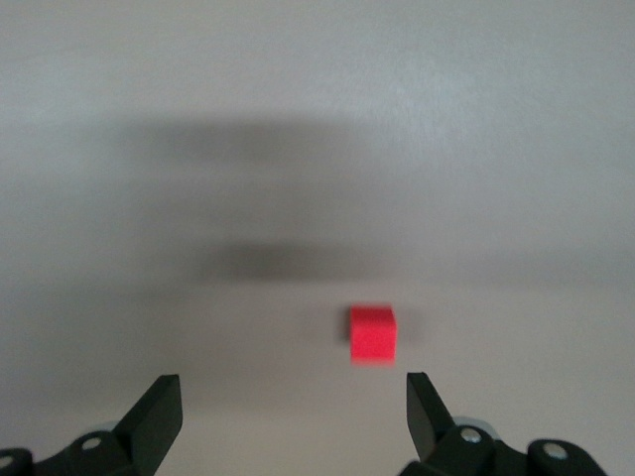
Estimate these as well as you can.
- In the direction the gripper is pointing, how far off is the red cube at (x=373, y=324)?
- 13.5 centimetres forward.
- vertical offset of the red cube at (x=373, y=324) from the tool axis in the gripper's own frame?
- 2.3 centimetres down.
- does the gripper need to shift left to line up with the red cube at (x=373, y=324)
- No.
